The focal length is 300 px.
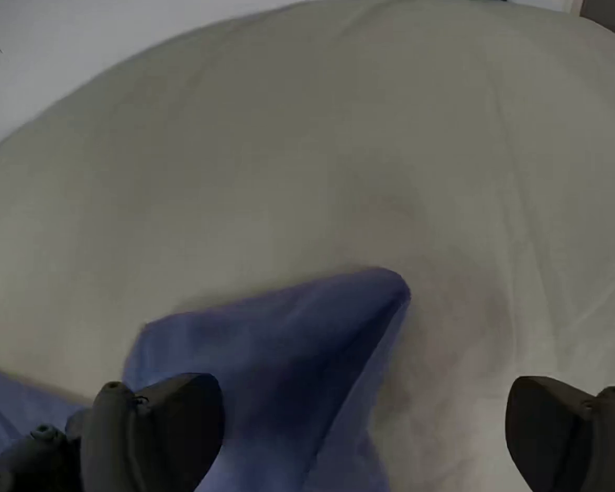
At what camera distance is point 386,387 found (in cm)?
12.5

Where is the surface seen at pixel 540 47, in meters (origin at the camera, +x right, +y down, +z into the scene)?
(0.288, -0.264, 0.244)

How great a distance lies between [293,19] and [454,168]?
0.401 m

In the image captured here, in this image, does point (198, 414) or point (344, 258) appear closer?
point (198, 414)

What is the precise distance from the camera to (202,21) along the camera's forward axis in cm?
53.2

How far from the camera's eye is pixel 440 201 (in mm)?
166

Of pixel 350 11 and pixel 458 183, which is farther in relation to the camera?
pixel 350 11

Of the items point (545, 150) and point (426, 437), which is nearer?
point (426, 437)

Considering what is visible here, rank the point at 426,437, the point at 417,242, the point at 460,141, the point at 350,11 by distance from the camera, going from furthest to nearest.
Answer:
the point at 350,11
the point at 460,141
the point at 417,242
the point at 426,437

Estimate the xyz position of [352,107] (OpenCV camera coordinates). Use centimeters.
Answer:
(3.4, -11.5, 22.9)

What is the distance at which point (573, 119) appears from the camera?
0.174 metres

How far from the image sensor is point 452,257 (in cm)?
14.8

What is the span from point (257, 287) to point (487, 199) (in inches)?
5.84

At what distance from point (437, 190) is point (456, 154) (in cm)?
3.8

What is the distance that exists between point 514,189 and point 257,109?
0.734 feet

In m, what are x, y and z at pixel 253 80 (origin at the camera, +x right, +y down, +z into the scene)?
(-0.065, -0.176, 0.290)

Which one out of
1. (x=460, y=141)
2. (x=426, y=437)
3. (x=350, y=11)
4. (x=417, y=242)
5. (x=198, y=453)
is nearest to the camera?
(x=198, y=453)

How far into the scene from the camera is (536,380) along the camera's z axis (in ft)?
0.222

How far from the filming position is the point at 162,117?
29.6 centimetres

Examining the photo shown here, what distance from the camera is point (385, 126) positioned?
8.24 inches

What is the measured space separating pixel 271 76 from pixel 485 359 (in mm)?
316

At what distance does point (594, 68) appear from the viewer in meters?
0.207

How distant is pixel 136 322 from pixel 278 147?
0.521 ft
